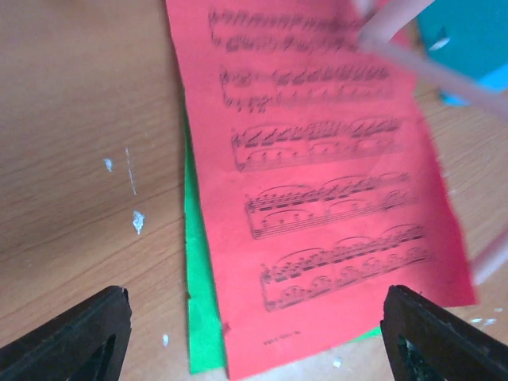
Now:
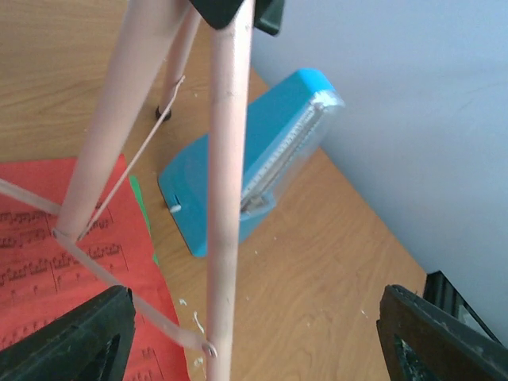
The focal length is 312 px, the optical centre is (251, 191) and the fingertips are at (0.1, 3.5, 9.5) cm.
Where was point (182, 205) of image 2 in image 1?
[450, 37]
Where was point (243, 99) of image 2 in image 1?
out of view
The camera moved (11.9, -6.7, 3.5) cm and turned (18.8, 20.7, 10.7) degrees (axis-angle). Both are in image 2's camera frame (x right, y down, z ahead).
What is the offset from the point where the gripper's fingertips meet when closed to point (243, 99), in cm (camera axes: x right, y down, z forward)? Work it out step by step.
Match in image 1: out of view, so can't triangulate
Depth ≈ 10.4 cm
Right of the camera = (x - centre x) * depth / focal length = (243 - 251) * 10.4 / 312 = -0.3 cm
Down from the camera = (y - centre y) * depth / focal length = (99 - 191) * 10.4 / 312 = -3.1 cm
From the fingertips = (right, down, depth) - fingertips = (-0.3, -3.1, 10.4) - (0.1, 3.5, 9.5) = (-0.4, -6.6, 0.9) cm
Between the fingers? no
